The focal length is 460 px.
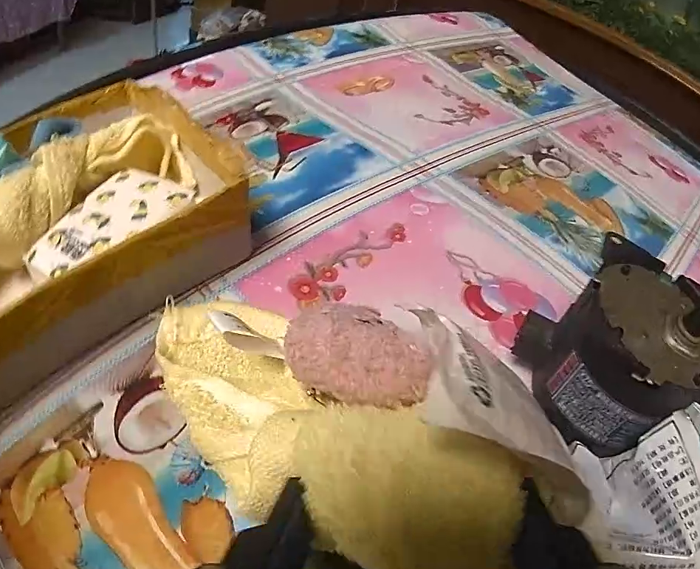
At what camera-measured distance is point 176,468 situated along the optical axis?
0.459 feet

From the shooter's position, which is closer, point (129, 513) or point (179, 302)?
point (129, 513)

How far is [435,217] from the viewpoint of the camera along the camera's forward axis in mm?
237

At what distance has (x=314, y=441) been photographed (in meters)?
0.106

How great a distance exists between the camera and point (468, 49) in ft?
1.376

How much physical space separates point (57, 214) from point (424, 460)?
19.3 centimetres

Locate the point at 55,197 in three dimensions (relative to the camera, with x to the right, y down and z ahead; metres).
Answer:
(-0.138, -0.047, 0.179)

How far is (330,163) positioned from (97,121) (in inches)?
6.69

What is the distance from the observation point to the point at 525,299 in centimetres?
20.3

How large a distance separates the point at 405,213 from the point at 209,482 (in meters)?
0.161

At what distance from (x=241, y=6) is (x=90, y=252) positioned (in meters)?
2.050

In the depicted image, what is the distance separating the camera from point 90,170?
199 mm

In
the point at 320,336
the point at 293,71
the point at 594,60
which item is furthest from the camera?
the point at 594,60

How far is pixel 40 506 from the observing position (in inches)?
4.85

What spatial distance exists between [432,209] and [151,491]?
190mm

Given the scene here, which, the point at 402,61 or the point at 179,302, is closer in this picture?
the point at 179,302

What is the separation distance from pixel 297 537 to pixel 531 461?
0.193ft

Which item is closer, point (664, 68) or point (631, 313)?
point (631, 313)

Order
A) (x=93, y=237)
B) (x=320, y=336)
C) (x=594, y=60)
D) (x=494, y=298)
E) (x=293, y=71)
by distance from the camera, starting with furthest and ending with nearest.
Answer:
(x=594, y=60) → (x=293, y=71) → (x=494, y=298) → (x=93, y=237) → (x=320, y=336)

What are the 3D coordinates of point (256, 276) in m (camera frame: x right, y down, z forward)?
(-0.041, -0.004, 0.200)

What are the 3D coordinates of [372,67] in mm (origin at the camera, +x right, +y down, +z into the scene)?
(14, -187, 360)

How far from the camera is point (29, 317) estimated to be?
0.429ft

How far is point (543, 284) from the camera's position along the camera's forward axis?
212 mm
